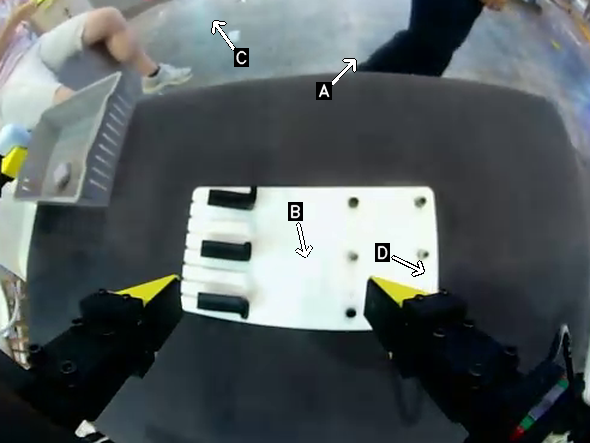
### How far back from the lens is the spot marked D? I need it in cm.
24.8 centimeters

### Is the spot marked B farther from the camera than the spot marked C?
no

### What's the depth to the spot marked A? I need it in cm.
119.5 centimeters

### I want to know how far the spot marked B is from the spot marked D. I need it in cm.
13.1 centimeters

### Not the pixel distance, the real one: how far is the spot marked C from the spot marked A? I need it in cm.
120.4 centimeters

